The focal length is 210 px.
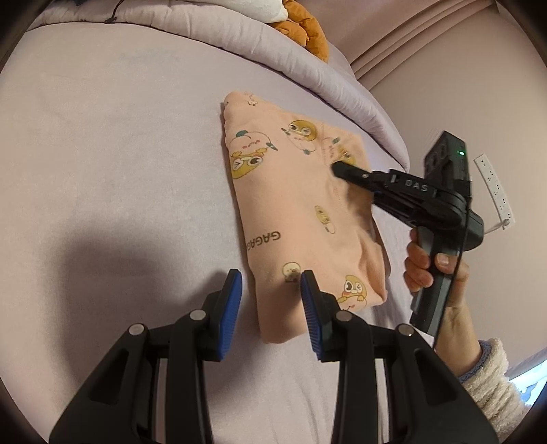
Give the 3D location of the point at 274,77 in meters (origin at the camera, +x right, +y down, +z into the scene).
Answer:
(0.000, -0.283, 0.337)

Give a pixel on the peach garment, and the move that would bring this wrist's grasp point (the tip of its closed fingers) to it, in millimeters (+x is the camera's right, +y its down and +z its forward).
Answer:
(293,212), offset (14, -44, 18)

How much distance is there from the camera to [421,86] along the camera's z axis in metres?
0.894

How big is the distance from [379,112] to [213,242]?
0.644 metres

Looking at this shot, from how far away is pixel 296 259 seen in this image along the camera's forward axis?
13.3 centimetres

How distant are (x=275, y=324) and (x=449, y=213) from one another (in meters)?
0.158

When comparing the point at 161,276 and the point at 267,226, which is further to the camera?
the point at 267,226

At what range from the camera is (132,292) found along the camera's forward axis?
90 mm

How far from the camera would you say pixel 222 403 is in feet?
0.290

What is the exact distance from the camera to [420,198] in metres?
0.141

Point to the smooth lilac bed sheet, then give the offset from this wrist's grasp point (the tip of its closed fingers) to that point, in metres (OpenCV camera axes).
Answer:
(119, 153), offset (-0.107, -0.084, -0.018)

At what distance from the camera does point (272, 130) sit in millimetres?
185

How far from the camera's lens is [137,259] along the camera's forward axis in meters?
0.099

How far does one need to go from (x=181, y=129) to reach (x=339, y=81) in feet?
1.430

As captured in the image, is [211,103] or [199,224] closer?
[199,224]

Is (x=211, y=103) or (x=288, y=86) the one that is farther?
(x=288, y=86)

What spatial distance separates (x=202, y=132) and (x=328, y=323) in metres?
0.175

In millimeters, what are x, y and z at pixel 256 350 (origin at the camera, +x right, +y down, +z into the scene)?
(-12, 80, 119)

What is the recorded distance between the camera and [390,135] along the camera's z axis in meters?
0.586
